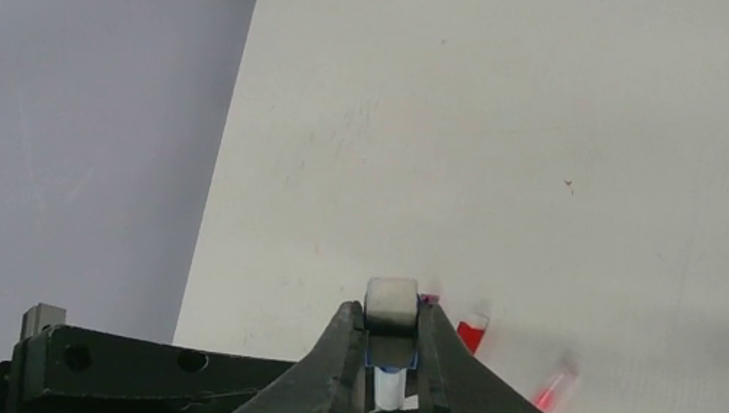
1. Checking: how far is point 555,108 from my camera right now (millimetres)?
Somewhere near 390 millimetres.
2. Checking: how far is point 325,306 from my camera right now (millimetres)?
Somewhere near 516 millimetres.
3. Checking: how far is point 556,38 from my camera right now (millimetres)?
Somewhere near 404 millimetres.
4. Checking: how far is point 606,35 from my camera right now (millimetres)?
Somewhere near 375 millimetres.
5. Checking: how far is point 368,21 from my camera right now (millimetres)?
Somewhere near 574 millimetres.
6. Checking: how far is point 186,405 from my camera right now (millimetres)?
Somewhere near 188 millimetres.
